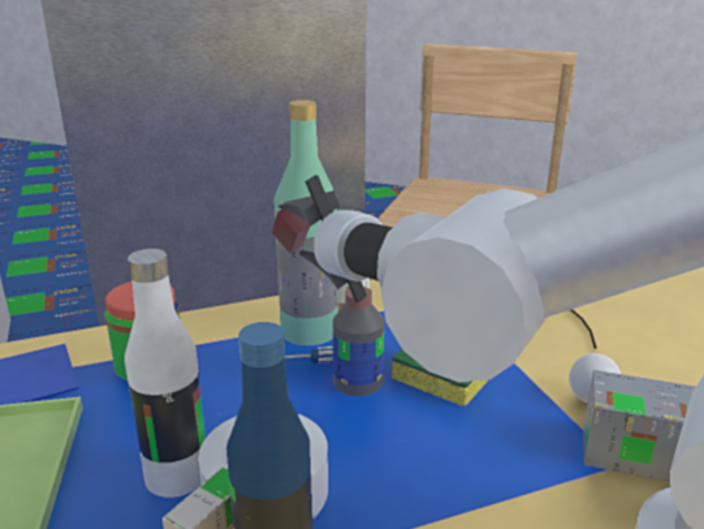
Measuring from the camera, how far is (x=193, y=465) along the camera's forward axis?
62.6 centimetres

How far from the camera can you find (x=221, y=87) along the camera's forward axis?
1.792m

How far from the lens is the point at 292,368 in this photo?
2.682 feet

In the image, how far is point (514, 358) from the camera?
1.366 feet

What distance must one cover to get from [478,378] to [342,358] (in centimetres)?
32.8

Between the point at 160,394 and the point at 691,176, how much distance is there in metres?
0.441

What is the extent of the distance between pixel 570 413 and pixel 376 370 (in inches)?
8.64

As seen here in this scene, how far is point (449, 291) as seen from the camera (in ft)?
1.393

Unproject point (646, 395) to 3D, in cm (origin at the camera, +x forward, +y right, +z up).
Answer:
(64.7, 28.7, -12.8)

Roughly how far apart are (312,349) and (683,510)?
45.1 centimetres

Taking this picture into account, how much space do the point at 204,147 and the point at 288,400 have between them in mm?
1477

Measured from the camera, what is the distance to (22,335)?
2.093 meters

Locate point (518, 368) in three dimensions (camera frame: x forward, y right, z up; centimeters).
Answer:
(81.6, 20.4, -12.6)

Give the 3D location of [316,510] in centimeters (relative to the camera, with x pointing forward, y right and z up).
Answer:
(60.6, -3.1, -22.0)

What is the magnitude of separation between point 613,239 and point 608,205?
0.021 metres

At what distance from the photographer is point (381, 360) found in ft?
2.513

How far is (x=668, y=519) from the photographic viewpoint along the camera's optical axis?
555 millimetres

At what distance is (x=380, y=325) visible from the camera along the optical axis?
2.441ft
